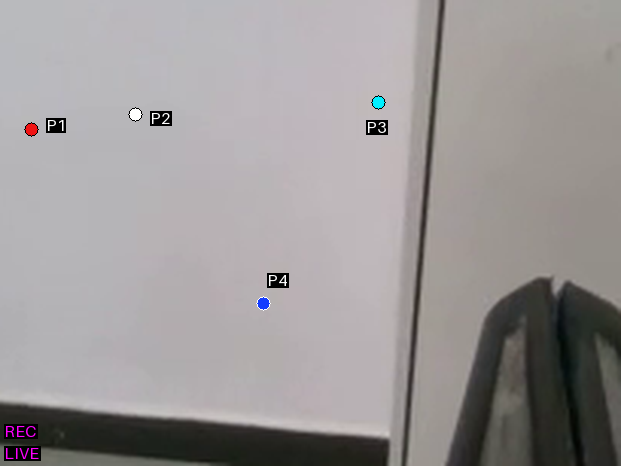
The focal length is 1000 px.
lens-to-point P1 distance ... 0.751 m.
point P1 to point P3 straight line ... 0.245 m.
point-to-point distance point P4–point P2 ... 0.185 m.
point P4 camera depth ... 0.825 m.
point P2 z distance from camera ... 0.729 m.
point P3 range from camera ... 0.691 m.
